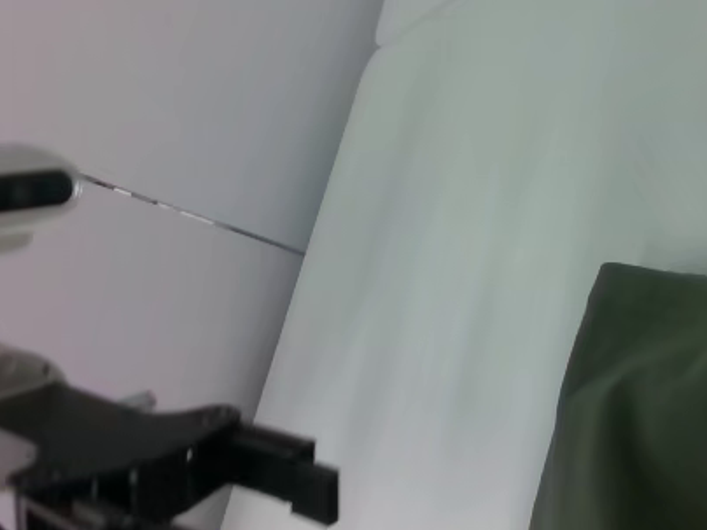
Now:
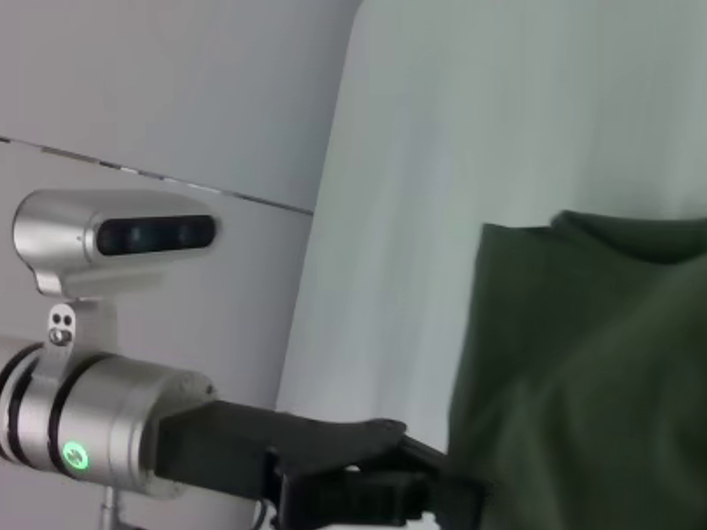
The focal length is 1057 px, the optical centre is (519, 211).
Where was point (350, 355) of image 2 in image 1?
[325, 395]
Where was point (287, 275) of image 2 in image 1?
[269, 311]
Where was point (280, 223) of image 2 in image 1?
[270, 259]
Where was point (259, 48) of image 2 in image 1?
[267, 86]
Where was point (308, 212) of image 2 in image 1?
[301, 252]
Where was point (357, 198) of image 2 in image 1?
[348, 241]
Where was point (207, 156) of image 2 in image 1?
[203, 186]
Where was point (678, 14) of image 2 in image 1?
[679, 91]
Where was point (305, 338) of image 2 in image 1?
[280, 375]
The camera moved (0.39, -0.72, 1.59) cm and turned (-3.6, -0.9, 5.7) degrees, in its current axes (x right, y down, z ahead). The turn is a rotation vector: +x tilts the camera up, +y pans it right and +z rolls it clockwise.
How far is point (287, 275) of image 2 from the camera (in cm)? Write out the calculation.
Match in image 1: (269, 311)
Lens distortion: small
Corrected for the turn = (269, 311) rotated by (3.6, 0.9, -5.7) degrees = (295, 267)
Parallax in x = 295 - 287 = 8 px, too small to triangulate
Estimated depth ~ 105.7 cm
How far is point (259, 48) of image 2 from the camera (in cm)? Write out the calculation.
Match in image 1: (267, 86)
Lens distortion: small
Corrected for the turn = (267, 86) rotated by (3.6, 0.9, -5.7) degrees = (268, 44)
Parallax in x = 268 - 259 = 9 px, too small to triangulate
Estimated depth ~ 104.9 cm
